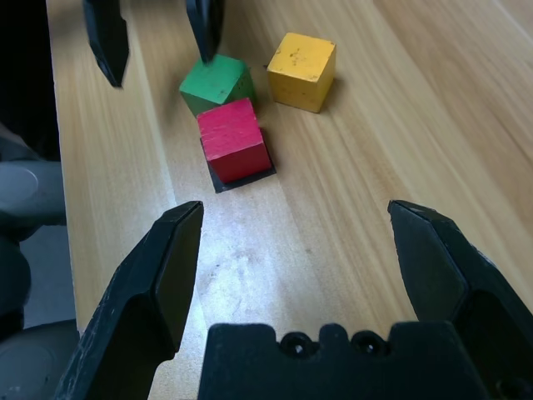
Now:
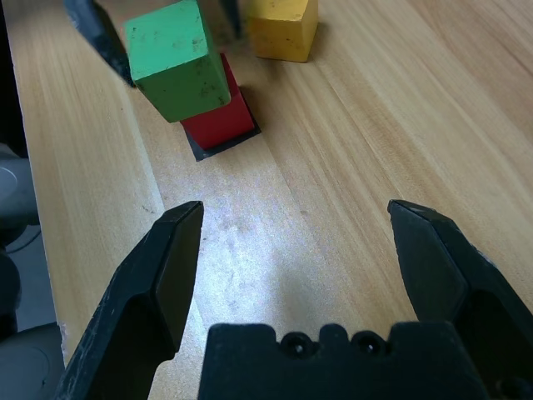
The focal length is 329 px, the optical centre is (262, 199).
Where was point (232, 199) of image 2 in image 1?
[245, 232]
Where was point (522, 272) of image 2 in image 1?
hidden
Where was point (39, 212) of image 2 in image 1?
[68, 222]
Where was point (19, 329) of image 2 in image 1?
[25, 326]
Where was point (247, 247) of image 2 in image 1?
[255, 277]
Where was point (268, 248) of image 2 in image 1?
[274, 280]
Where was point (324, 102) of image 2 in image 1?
[335, 152]
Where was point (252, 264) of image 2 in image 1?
[258, 293]
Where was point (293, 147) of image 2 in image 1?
[304, 189]
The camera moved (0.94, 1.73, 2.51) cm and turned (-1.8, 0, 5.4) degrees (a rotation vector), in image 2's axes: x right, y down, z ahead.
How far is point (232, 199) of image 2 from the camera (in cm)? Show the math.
Match in image 1: (245, 232)
Lens distortion: small
Without the rotation = (245, 232) rotated by (1.8, 0, -5.4) degrees = (248, 223)
Parallax in y = 223 - 199 = 24 px
Pixels from centre = 223 - 199 = 24 px
Depth = (focal length · move down - pixels from centre · move ahead) / parallax = (329 · 1.73 - 24 · 2.51) / 24 = (569.17 - 60.24) / 24 = 508.93 / 24 = 21.2 cm
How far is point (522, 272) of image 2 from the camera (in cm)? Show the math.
Match in image 1: hidden, so can't triangulate
Depth ≈ 17.1 cm
